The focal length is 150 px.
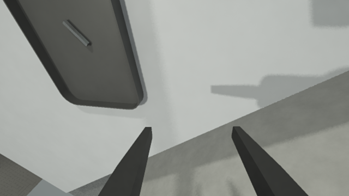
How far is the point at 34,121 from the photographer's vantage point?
0.42 m

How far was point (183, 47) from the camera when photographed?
199mm

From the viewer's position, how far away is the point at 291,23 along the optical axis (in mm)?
156

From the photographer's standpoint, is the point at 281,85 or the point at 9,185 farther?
the point at 9,185

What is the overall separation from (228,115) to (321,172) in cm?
28.4

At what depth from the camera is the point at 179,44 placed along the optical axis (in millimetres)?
198

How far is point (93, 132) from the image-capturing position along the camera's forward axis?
372mm

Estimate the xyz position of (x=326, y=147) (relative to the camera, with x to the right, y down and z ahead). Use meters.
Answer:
(0.354, 0.115, 0.357)

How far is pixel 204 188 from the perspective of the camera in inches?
20.48

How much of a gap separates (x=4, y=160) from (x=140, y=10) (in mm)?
1570

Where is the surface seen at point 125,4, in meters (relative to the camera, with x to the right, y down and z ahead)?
(-0.060, -0.115, 0.187)

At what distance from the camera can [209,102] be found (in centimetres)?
23.7

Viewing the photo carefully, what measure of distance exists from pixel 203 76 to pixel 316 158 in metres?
0.36

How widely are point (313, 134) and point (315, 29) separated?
0.37 meters

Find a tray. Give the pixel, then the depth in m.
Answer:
(77, 61), 0.255 m

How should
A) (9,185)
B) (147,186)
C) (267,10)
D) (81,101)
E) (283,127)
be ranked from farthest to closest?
(9,185) > (147,186) > (283,127) > (81,101) > (267,10)

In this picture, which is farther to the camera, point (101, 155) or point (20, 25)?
point (101, 155)

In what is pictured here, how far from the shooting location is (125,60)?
0.23 m
